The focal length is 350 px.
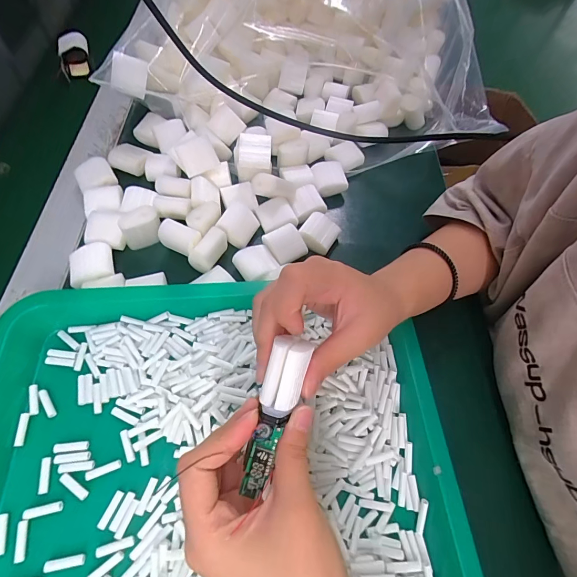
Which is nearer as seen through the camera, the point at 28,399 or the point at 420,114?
the point at 28,399

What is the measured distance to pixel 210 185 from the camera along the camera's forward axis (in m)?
0.368

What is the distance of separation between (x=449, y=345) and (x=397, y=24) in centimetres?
43.9

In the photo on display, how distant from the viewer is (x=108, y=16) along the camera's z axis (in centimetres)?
117.7

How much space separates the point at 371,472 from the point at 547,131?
10.68 inches

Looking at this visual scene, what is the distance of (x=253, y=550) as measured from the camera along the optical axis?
165 millimetres

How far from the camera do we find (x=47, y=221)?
361 millimetres

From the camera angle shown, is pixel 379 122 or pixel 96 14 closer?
pixel 379 122

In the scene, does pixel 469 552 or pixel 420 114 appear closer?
pixel 469 552

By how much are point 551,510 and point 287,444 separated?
0.197 metres

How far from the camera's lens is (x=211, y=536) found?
0.166 meters

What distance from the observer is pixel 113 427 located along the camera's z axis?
0.890 feet

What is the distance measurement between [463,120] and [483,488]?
38.1 cm

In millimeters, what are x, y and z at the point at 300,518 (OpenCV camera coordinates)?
(6, 109, 171)

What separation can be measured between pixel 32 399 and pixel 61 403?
21 mm

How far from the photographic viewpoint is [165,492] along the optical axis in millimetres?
253

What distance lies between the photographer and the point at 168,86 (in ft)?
1.277

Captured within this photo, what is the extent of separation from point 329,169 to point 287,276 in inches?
9.77

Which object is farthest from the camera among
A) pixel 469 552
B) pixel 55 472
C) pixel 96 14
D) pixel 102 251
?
pixel 96 14

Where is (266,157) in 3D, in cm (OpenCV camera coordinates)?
(-2.3, -13.5, 35.9)

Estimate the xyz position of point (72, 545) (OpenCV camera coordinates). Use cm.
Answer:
(-13.9, 16.6, 23.8)

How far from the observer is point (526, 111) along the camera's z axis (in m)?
0.988

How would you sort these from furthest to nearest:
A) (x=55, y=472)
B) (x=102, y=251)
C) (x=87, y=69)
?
(x=87, y=69) → (x=102, y=251) → (x=55, y=472)
